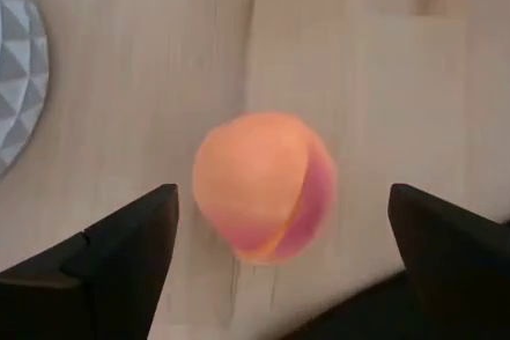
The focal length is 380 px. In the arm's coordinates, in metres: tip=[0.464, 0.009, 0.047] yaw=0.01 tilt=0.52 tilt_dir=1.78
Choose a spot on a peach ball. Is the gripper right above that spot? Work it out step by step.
Peach ball: pixel (265, 189)
Spot straight below the gripper: (291, 197)
Offset right in the image: about -0.008 m
Offset up in the image: about 0.003 m
Image right, in the arm's axes = (cos(yaw), sin(yaw)) = (cos(0.01), sin(0.01)) = (1.000, 0.010)
Image up, in the arm's axes = (-sin(yaw), cos(yaw)) = (-0.010, 1.000)
Move = offset right * image right + offset up * image up = -0.008 * (1.000, 0.010) + 0.003 * (-0.010, 1.000) = (-0.008, 0.003) m
Goal = tip + move = (0.464, 0.009) + (-0.008, 0.003) = (0.456, 0.012) m
Length of the move = sqrt((-0.008)^2 + 0.003^2) = 0.009 m
Lined up (within 0.02 m)? 0.009 < 0.02, so yes
